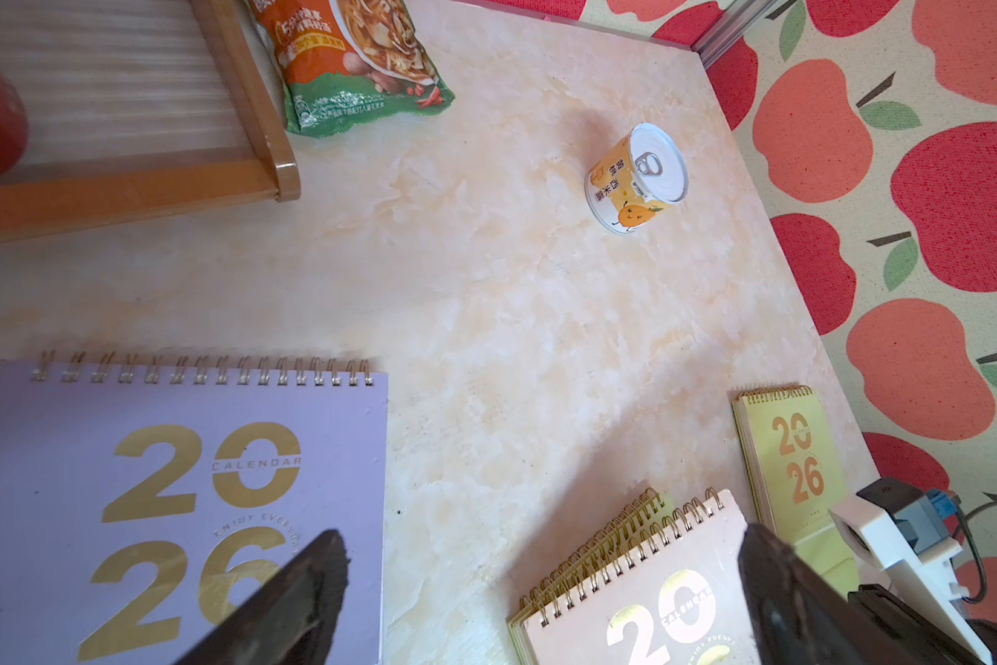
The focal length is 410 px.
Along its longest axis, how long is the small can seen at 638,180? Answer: Roughly 9.5 centimeters.
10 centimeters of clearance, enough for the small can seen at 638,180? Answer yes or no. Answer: Yes.
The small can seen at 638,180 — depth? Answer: Roughly 34.6 centimeters.
